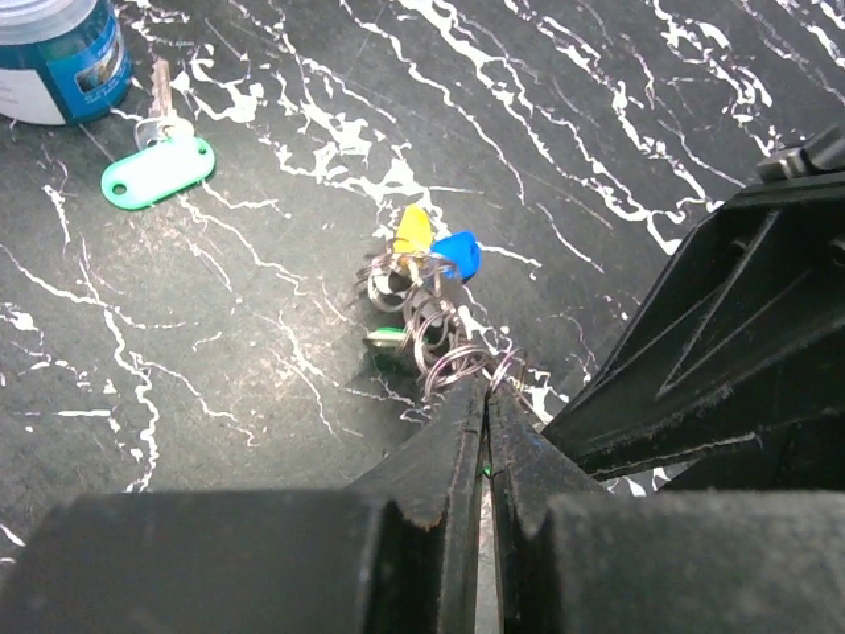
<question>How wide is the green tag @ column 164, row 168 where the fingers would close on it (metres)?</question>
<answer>0.024 metres</answer>
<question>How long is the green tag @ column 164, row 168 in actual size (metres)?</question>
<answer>0.049 metres</answer>
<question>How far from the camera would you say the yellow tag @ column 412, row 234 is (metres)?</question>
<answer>0.269 metres</answer>
